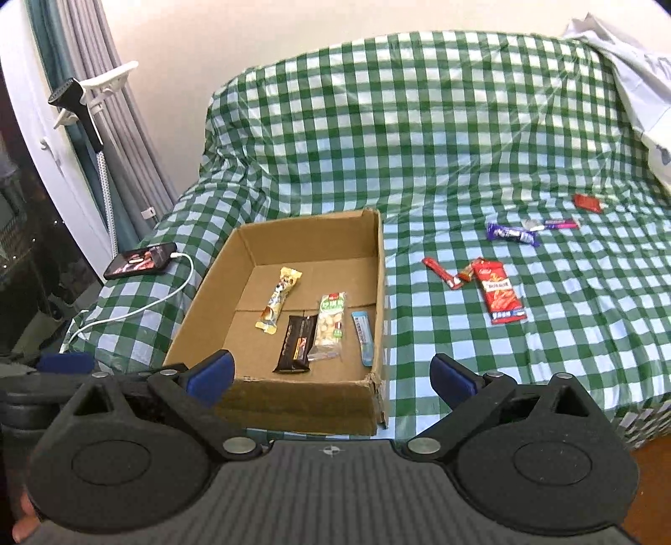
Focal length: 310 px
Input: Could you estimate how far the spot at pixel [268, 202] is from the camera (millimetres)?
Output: 784
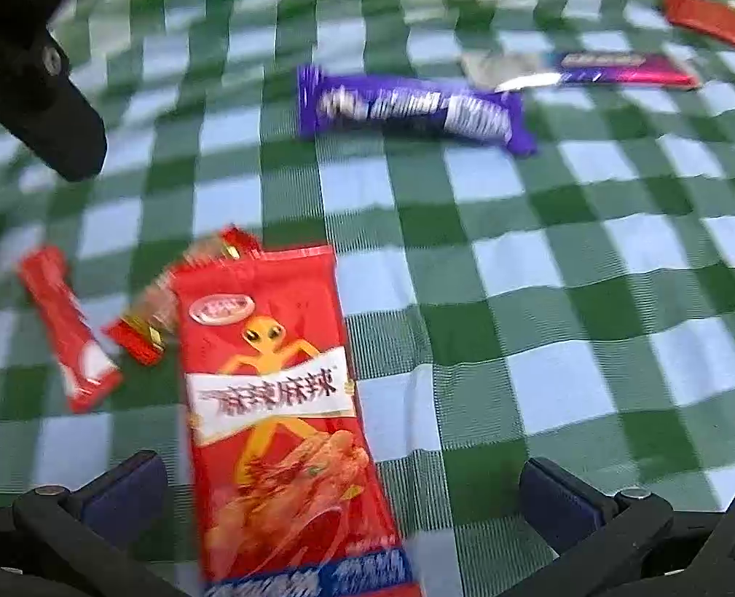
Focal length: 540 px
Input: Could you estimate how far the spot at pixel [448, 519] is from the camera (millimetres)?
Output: 150
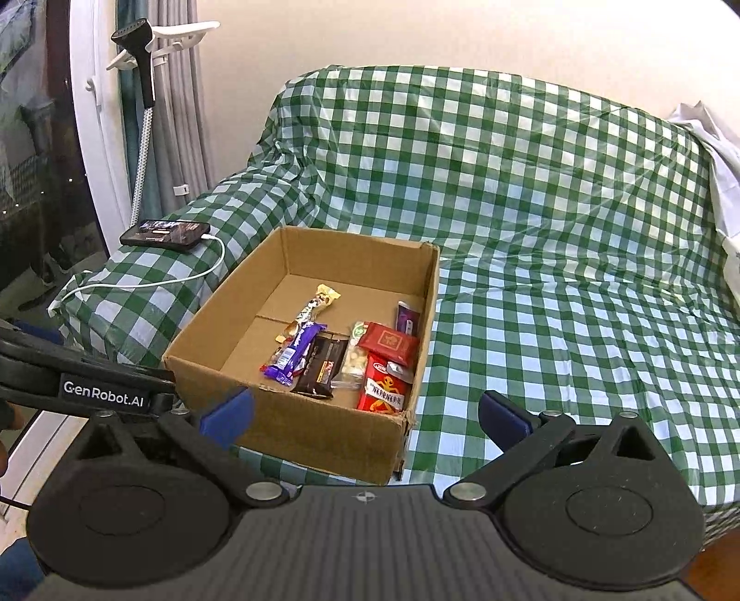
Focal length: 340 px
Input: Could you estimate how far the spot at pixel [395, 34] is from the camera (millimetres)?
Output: 693
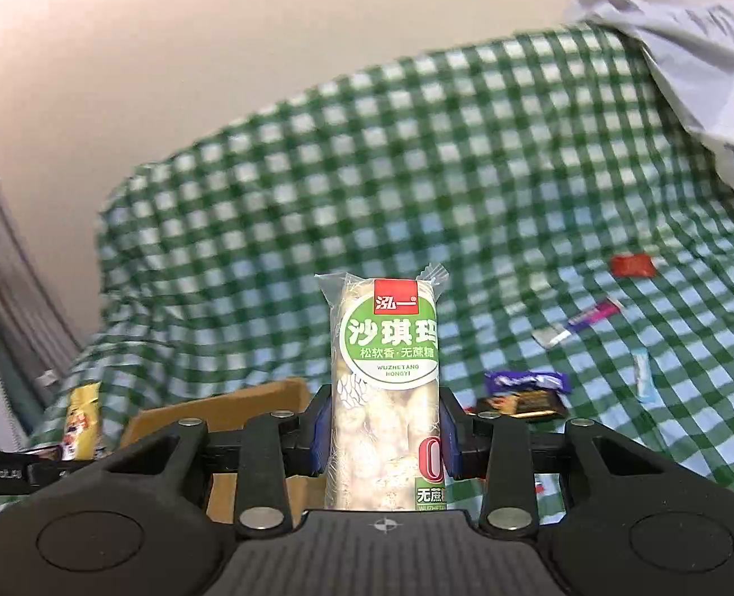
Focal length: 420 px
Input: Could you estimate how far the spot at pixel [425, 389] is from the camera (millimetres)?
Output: 119
